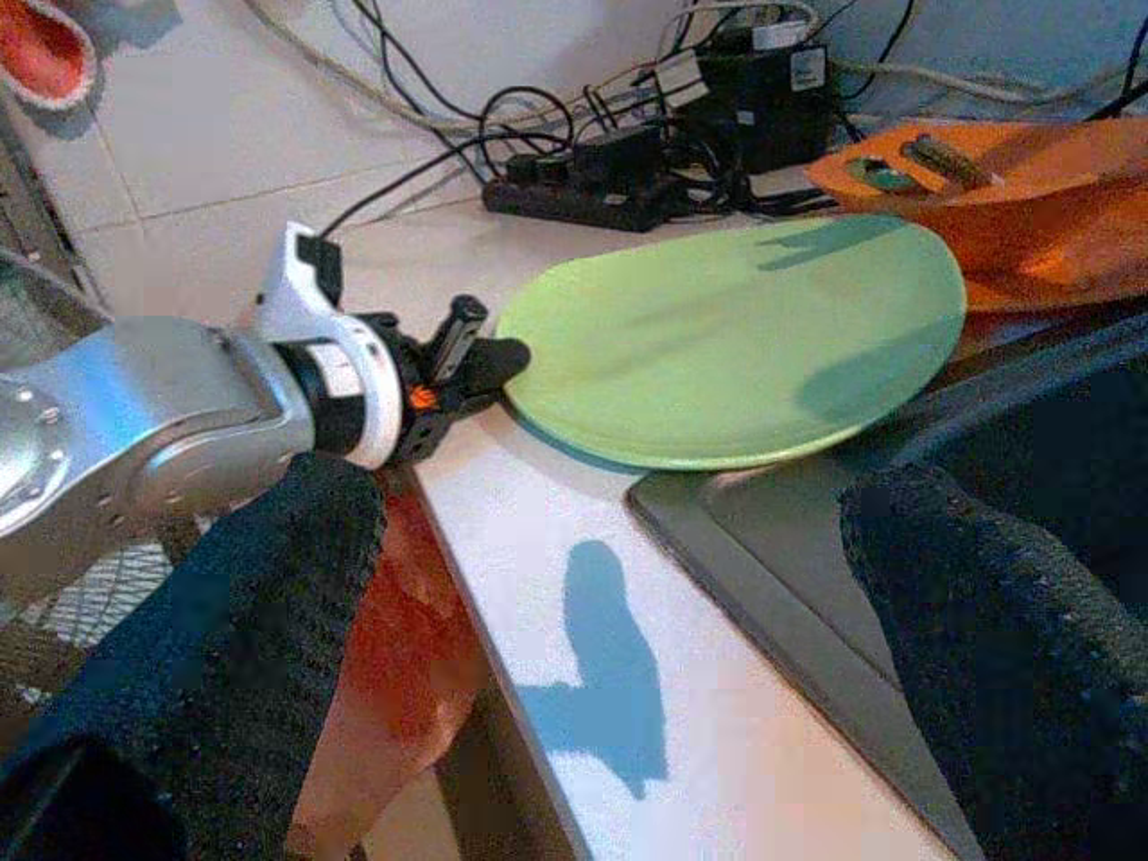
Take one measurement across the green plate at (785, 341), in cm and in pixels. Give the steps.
Actual size ≈ 20.9 cm
Opposite edges: (512, 383), (964, 314)
Size in the image = √((964 - 512)² + (383 - 314)²) = 457 px
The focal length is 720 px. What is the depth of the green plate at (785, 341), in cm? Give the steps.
Distance from the camera = focal length · actual size / size in the image = 720 · 20.9 / 457 = 32.9 cm
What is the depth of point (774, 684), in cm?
19.1
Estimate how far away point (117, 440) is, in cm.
21.0
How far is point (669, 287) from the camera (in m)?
0.419
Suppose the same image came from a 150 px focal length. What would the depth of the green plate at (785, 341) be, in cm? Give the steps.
Distance from the camera = focal length · actual size / size in the image = 150 · 20.9 / 457 = 6.9 cm
